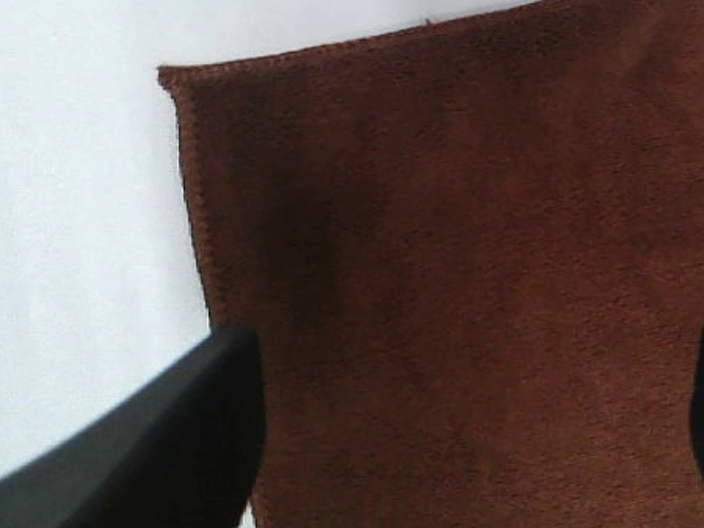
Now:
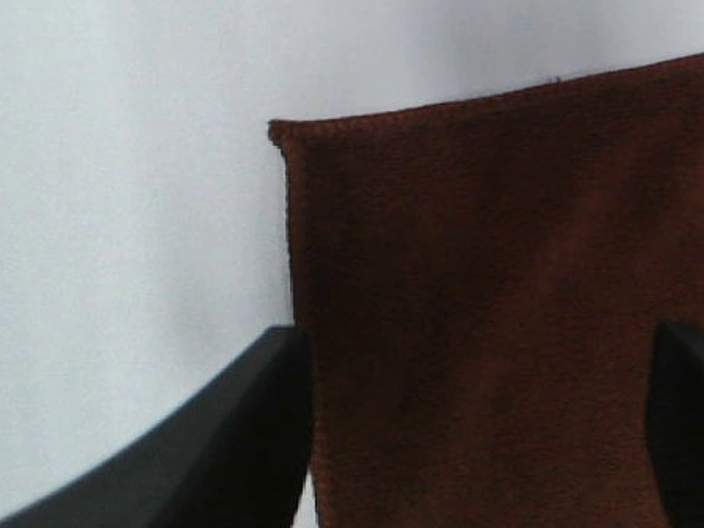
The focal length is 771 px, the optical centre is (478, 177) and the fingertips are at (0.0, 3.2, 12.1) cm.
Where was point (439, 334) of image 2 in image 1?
[331, 252]
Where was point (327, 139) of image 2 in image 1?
[214, 82]
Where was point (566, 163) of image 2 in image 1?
[436, 97]
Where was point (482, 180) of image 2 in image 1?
[360, 114]
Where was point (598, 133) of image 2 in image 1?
[463, 70]
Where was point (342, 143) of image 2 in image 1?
[228, 85]
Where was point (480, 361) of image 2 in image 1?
[371, 273]
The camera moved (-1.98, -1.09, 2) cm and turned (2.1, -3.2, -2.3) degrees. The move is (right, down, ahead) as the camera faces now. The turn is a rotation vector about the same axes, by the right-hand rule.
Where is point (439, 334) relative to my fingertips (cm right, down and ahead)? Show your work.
Match in image 1: (331, 252)
Lens distortion: small
With the camera's turn undone = (331, 252) rotated by (-2.1, 3.2, 2.3) degrees = (371, 275)
Disparity in x = 371 − 439 = -68 px
Pixels from centre = 371 − 478 = -107 px
Depth = (focal length × move right − pixels from centre × move ahead) ÷ disparity = (771 × (-1.98) − (-107) × 2) ÷ (-68) = (-1526.58 − (-214)) ÷ (-68) = -1312.58 ÷ (-68) = 19.3 cm
Right of the camera = (x − centre x) × depth ÷ focal length = (439 − 478) × 19.3 ÷ 771 = -1.0 cm
Down from the camera = (y − centre y) × depth ÷ focal length = (334 − 177) × 19.3 ÷ 771 = 3.9 cm
From the fingertips = (right, down, depth) − fingertips = (-1.0, 3.9, 19.3) − (0.0, 3.2, 12.1) = (-1.0, 0.7, 7.2) cm
Between the fingers? no
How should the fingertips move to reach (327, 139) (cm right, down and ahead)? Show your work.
Match in image 1: (214, 82)
Lens distortion: small
With the camera's turn undone = (214, 82) rotated by (-2.1, 3.2, 2.3) degrees = (266, 103)
Disparity in x = 266 − 327 = -61 px
Pixels from centre = 266 − 478 = -212 px
Depth = (focal length × move right − pixels from centre × move ahead) ÷ disparity = (771 × (-1.98) − (-212) × 2) ÷ (-61) = (-1526.58 − (-424)) ÷ (-61) = -1102.58 ÷ (-61) = 18.1 cm
Right of the camera = (x − centre x) × depth ÷ focal length = (327 − 478) × 18.1 ÷ 771 = -3.5 cm
Down from the camera = (y − centre y) × depth ÷ focal length = (139 − 177) × 18.1 ÷ 771 = -0.9 cm
From the fingertips = (right, down, depth) − fingertips = (-3.5, -0.9, 18.1) − (0.0, 3.2, 12.1) = (-3.5, -4.1, 6.0) cm
Between the fingers? no
